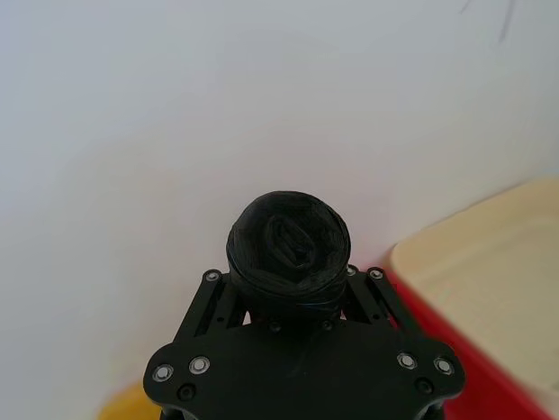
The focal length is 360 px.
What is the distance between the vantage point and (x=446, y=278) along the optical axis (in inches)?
21.24

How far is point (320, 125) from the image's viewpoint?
0.341 m

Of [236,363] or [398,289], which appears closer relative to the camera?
[236,363]

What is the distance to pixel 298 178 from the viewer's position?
1.163 feet

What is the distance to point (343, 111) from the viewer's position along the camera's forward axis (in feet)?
1.135

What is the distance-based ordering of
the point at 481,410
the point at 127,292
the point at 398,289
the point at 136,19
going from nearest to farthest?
the point at 136,19 → the point at 127,292 → the point at 481,410 → the point at 398,289

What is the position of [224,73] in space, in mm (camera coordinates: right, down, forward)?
(-42, -106, 275)

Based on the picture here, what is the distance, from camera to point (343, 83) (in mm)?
331

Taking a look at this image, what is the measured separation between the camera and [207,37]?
0.258 meters

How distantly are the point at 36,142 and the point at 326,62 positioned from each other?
23.4 cm

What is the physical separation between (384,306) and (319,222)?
4.4 cm

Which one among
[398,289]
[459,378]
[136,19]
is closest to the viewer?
[459,378]

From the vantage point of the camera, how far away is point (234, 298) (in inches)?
5.65

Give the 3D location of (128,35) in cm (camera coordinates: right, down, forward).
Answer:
(-10.0, -11.5, 23.3)

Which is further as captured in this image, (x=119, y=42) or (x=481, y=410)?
(x=481, y=410)

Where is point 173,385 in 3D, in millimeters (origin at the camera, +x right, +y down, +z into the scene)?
(-30, 50, 100)

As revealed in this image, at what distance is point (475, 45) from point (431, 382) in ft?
1.333

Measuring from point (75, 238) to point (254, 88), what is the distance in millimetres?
182

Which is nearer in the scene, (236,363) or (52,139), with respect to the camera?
(236,363)

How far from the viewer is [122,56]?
0.237m

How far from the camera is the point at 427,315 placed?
39.0 centimetres

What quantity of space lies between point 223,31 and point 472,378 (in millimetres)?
387

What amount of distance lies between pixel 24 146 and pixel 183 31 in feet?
0.427
